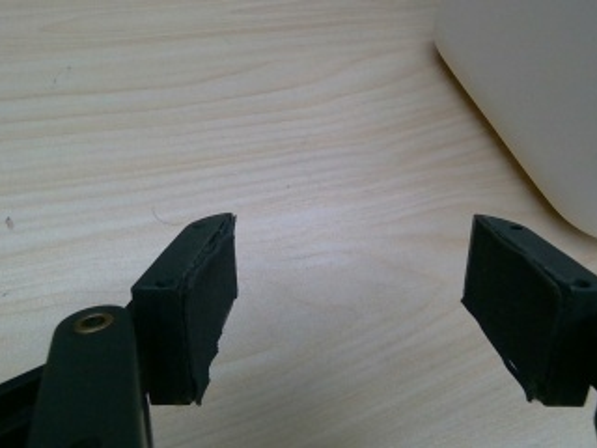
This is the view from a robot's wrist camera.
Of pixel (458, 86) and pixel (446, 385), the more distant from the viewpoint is pixel (458, 86).
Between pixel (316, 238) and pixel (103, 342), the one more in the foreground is pixel (103, 342).
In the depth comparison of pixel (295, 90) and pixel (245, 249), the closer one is pixel (245, 249).
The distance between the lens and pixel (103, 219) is 16 centimeters.
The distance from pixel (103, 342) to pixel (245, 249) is 10 centimeters.
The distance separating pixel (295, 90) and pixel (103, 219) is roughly 11 centimeters.
